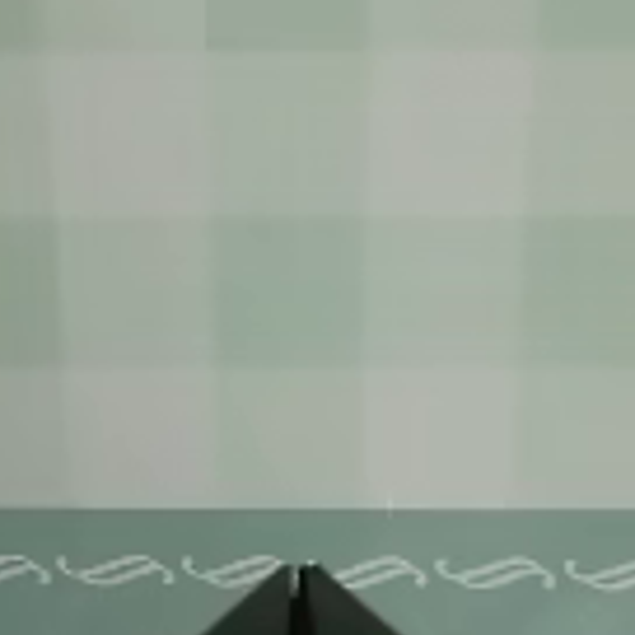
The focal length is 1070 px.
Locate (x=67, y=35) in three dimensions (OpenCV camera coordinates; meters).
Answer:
(-0.064, -0.072, 0.276)

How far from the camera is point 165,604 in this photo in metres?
0.311

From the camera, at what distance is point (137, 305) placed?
0.958ft

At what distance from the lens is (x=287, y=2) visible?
27.6cm

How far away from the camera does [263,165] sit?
0.934 ft

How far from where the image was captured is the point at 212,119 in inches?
11.09

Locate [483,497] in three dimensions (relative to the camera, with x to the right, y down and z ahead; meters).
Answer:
(0.048, 0.052, 0.306)

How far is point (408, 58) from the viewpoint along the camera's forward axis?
27.9 centimetres

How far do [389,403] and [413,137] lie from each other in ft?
0.239

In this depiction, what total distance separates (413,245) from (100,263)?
85mm

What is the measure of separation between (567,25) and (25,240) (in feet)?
0.497

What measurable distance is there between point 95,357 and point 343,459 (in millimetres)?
75

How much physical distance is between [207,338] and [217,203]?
0.037 m

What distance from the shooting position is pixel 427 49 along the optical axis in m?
0.279

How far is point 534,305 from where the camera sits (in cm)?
29.4

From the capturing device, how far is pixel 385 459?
0.303m

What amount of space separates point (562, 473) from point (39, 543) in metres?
0.152

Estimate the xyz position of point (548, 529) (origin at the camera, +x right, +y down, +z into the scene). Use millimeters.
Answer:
(67, 62, 308)
